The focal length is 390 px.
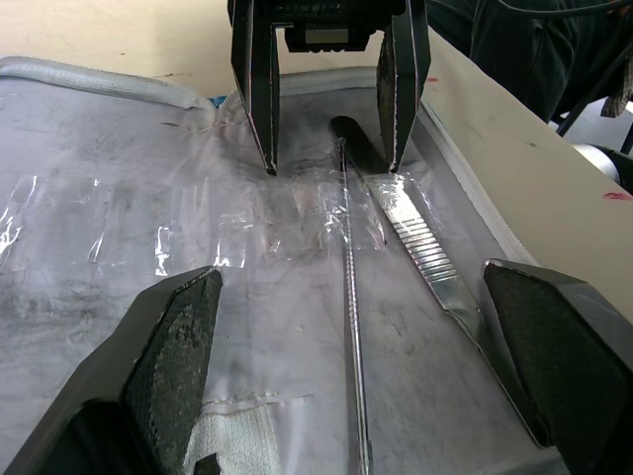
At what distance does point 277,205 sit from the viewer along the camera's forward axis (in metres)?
0.119

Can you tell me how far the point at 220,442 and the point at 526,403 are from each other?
0.064 m

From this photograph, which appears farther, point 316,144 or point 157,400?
point 316,144

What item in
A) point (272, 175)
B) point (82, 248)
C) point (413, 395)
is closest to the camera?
point (413, 395)

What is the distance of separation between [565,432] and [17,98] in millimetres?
198

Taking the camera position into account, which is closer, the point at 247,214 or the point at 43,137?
the point at 247,214

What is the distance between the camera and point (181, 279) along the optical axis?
3.31 inches

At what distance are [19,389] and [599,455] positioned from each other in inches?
4.26

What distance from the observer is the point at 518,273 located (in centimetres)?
8.3

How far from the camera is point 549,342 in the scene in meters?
0.072

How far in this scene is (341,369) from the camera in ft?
0.284

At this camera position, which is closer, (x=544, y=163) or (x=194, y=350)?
(x=194, y=350)

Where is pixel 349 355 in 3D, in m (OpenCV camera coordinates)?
(0.007, 0.027, 0.089)

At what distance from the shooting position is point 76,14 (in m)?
0.259

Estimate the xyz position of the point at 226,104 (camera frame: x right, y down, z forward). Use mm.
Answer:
(-38, -54, 161)

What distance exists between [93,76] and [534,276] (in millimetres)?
170

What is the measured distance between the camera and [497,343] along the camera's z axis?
0.091m

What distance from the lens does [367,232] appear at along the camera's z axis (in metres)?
0.114

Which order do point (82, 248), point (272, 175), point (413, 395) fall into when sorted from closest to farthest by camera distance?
point (413, 395) < point (82, 248) < point (272, 175)

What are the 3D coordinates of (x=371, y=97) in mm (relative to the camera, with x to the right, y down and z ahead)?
(22, -58, 164)

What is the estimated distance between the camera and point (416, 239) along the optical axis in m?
0.112

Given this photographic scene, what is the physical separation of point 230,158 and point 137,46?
0.139 metres

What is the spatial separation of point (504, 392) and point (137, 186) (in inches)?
4.53
